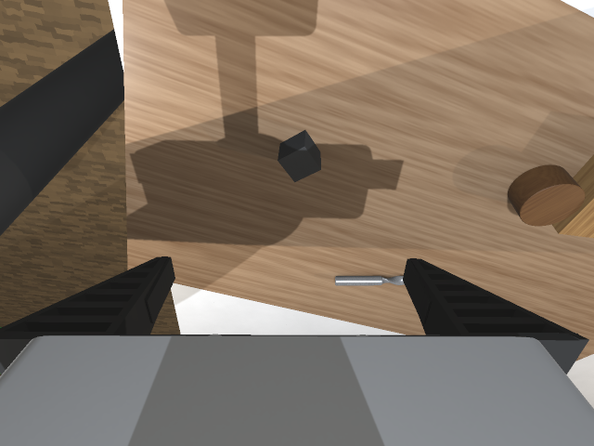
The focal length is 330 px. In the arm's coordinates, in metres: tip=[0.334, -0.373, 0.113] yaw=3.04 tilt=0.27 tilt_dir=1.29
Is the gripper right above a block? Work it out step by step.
Block: pixel (300, 156)
Where the gripper would land: (302, 89)
Error right in the picture ~ 0.000 m
Error up in the picture ~ -0.040 m
Picture right, in the arm's axes = (cos(yaw), sin(yaw)) = (cos(3.04), sin(3.04)) = (-0.995, 0.101)
Picture up, in the arm's axes = (-sin(yaw), cos(yaw)) = (-0.101, -0.995)
Move = error right * picture right + error up * picture up = 0.000 * (-0.995, 0.101) + (-0.040) * (-0.101, -0.995) = (0.004, 0.040) m
Target = tip + move = (0.334, -0.373) + (0.004, 0.040) = (0.338, -0.333) m
Length of the move = sqrt(0.004**2 + 0.040**2) = 0.040 m
Lined up (within 0.02 m)? 0.040 >= 0.02, so no
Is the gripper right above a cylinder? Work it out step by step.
Cylinder: pixel (545, 195)
Where the gripper would land: (302, 89)
Error right in the picture ~ 0.197 m
Error up in the picture ~ -0.067 m
Picture right, in the arm's axes = (cos(yaw), sin(yaw)) = (cos(3.04), sin(3.04)) = (-0.995, 0.101)
Picture up, in the arm's axes = (-sin(yaw), cos(yaw)) = (-0.101, -0.995)
Move = error right * picture right + error up * picture up = 0.197 * (-0.995, 0.101) + (-0.067) * (-0.101, -0.995) = (-0.189, 0.087) m
Target = tip + move = (0.334, -0.373) + (-0.189, 0.087) = (0.145, -0.286) m
Length of the move = sqrt((-0.189)**2 + 0.087**2) = 0.208 m
Lined up (within 0.02 m)? 0.208 >= 0.02, so no
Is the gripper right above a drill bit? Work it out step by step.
Drill bit: pixel (368, 280)
Where the gripper would land: (302, 89)
Error right in the picture ~ 0.082 m
Error up in the picture ~ -0.217 m
Picture right, in the arm's axes = (cos(yaw), sin(yaw)) = (cos(3.04), sin(3.04)) = (-0.995, 0.101)
Picture up, in the arm's axes = (-sin(yaw), cos(yaw)) = (-0.101, -0.995)
Move = error right * picture right + error up * picture up = 0.082 * (-0.995, 0.101) + (-0.217) * (-0.101, -0.995) = (-0.060, 0.224) m
Target = tip + move = (0.334, -0.373) + (-0.060, 0.224) = (0.274, -0.149) m
Length of the move = sqrt((-0.060)**2 + 0.224**2) = 0.232 m
Lined up (within 0.02 m)? 0.232 >= 0.02, so no
